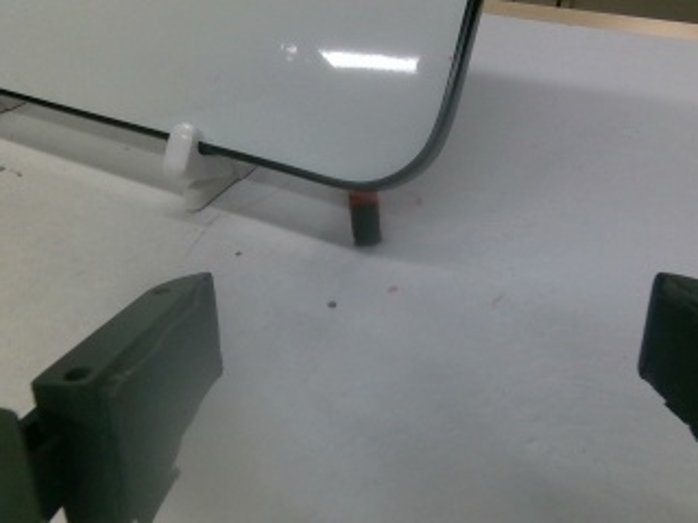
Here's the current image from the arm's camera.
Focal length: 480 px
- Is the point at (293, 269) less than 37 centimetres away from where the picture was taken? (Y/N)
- Y.
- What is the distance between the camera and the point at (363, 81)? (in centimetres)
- 16.3 centimetres.
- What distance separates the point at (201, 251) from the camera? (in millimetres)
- 188 millimetres.
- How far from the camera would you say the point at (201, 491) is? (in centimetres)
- 12.6 centimetres.
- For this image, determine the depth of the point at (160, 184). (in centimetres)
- 22.1 centimetres.
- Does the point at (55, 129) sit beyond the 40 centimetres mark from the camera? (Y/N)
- N.
